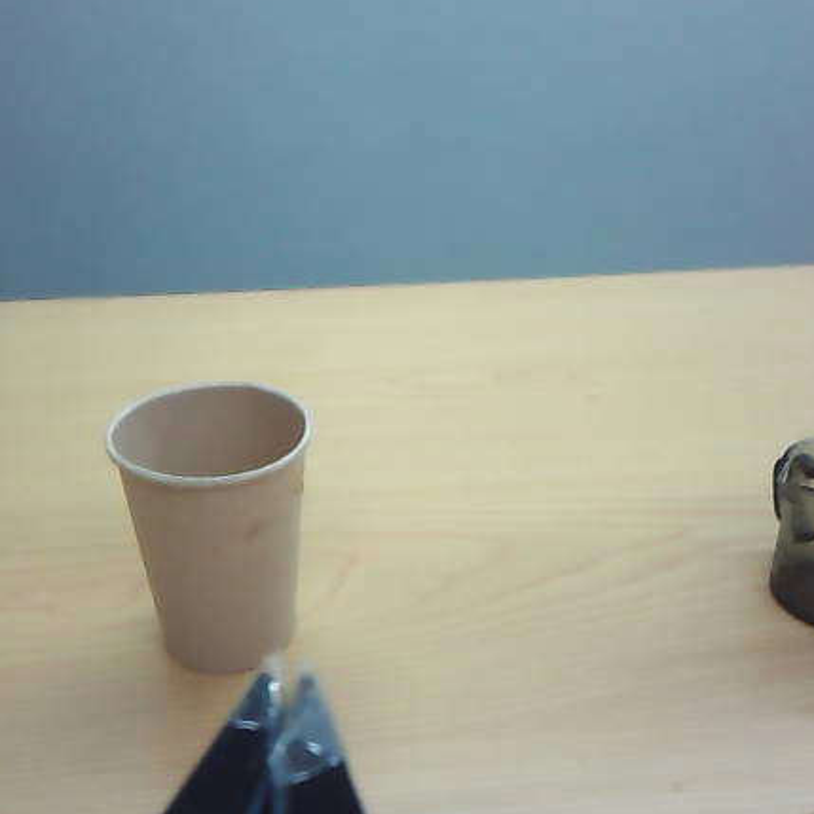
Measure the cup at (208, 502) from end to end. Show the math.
Real size ~ 10.9 cm
Endpoints: (208, 384), (208, 670)
Size in the image = 670 - 384 = 286 px
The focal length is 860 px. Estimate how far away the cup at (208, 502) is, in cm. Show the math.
Depth = focal length * real size / size in the image = 860 * 10.9 / 286 = 32.8 cm
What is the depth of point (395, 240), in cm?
72.4
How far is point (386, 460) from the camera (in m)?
0.471
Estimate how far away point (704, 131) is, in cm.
71.1
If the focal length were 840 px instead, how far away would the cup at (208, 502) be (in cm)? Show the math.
Depth = focal length * real size / size in the image = 840 * 10.9 / 286 = 32.0 cm
